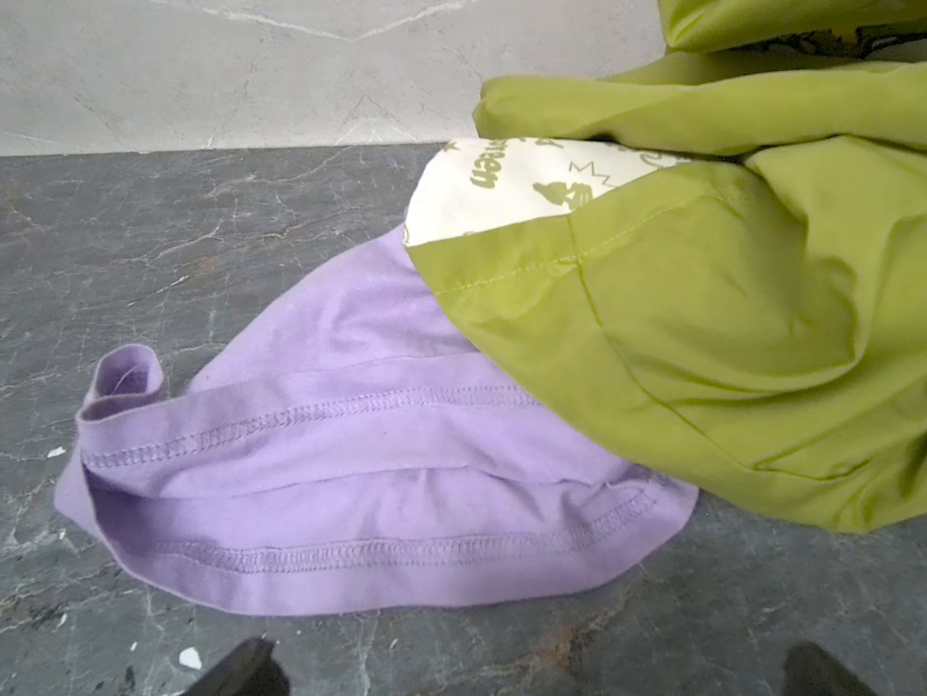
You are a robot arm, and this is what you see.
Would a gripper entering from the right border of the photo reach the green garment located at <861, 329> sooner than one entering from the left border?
Yes

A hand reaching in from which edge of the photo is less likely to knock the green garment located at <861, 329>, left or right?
Left

